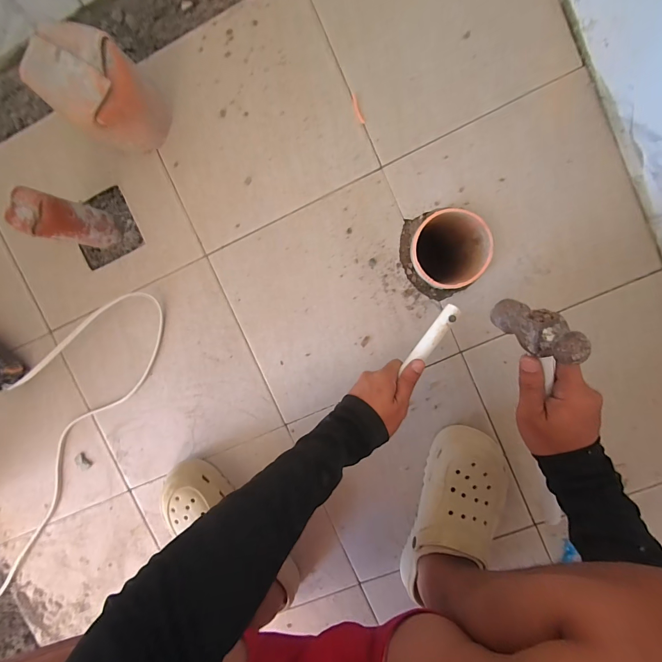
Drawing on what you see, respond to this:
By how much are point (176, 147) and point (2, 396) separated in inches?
20.10

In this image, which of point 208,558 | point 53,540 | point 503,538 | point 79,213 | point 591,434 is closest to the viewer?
point 208,558

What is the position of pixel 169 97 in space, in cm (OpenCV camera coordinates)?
(-23.8, -34.5, 47.6)

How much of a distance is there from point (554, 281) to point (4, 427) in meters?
0.919

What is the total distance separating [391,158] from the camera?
1.544 ft

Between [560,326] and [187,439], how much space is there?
54.3cm

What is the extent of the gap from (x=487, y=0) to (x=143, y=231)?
1.928 ft

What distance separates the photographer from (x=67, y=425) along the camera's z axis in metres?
0.548

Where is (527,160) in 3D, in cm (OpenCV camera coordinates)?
(27.3, -23.6, 44.8)

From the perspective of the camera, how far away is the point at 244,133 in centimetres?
48.0

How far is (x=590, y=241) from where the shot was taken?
1.498 ft

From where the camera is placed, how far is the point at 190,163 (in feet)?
1.632

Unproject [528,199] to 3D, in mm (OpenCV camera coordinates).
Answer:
(278, -186, 455)

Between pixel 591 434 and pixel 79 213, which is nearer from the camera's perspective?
pixel 591 434

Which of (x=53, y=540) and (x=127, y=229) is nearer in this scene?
(x=127, y=229)

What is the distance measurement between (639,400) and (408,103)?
548 mm

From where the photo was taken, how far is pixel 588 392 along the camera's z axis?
0.321 meters

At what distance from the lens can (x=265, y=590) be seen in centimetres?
28.4

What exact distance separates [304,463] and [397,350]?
236 mm

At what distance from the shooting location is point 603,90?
1.397 feet

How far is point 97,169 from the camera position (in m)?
0.505

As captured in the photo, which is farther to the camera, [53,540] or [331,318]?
[53,540]

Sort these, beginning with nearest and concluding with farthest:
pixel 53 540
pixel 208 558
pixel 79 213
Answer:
1. pixel 208 558
2. pixel 79 213
3. pixel 53 540
